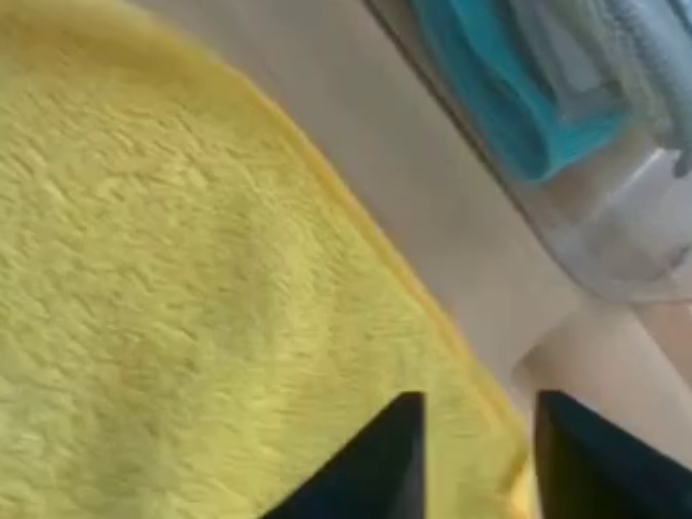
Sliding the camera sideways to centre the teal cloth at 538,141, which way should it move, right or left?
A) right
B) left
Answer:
A
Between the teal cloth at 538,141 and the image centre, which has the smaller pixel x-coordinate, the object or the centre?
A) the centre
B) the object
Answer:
A
